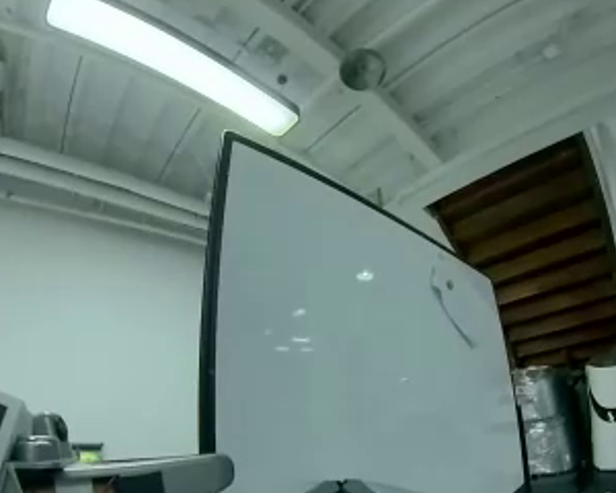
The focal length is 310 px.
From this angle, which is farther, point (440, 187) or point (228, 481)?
point (440, 187)

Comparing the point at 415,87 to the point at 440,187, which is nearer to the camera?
the point at 415,87

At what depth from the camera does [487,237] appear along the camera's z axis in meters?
2.446

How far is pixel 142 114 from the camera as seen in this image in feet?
5.980

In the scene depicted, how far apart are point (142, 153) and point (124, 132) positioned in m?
0.197

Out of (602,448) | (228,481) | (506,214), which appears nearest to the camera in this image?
(228,481)

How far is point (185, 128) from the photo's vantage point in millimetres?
1949

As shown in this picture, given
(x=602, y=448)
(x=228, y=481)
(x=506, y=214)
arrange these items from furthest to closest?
(x=506, y=214)
(x=602, y=448)
(x=228, y=481)

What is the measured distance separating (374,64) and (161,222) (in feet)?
5.849

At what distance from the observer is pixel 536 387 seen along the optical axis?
175.6cm

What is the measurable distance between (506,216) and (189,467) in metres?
2.645

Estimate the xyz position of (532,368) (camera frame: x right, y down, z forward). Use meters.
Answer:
(1.735, 0.859, 1.889)

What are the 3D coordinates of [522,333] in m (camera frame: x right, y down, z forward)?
(2.127, 0.770, 2.562)

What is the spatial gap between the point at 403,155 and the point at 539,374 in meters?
1.913

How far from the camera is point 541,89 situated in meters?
1.565

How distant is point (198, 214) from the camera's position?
2.195 metres

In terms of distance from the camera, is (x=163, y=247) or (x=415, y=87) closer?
(x=415, y=87)

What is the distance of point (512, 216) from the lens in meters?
2.182

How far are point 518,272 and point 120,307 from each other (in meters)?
3.116

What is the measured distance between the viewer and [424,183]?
2084 mm

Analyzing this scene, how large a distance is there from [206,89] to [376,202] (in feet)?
4.943

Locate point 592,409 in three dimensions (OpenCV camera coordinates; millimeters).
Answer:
(1917, 981, 1378)

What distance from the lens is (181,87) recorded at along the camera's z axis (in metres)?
1.368
